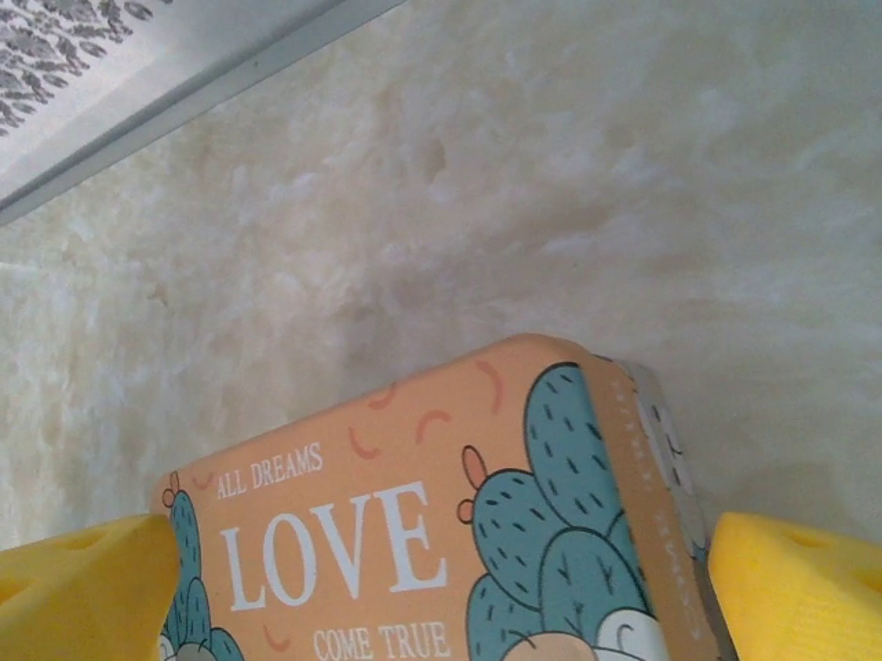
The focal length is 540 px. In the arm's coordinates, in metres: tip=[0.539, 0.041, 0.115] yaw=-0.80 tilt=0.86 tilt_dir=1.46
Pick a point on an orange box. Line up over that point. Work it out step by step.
Orange box: pixel (494, 508)
Spot straight below the gripper: (519, 520)
Offset right in the picture ≈ -0.006 m
Offset up in the picture ≈ 0.002 m
Picture right, in the arm's axes = (cos(yaw), sin(yaw)) = (cos(-0.80), sin(-0.80)) = (0.697, -0.717)
Picture up, in the arm's axes = (-sin(yaw), cos(yaw)) = (0.717, 0.697)
Move = offset right × picture right + offset up × picture up = -0.006 × (0.697, -0.717) + 0.002 × (0.717, 0.697) = (-0.003, 0.006) m
Target = tip + move = (0.539, 0.041) + (-0.003, 0.006) = (0.536, 0.047) m
Distance to move = √((-0.003)² + 0.006²) = 0.007 m
Lined up already (within 0.02 m)? 0.007 < 0.02, so yes
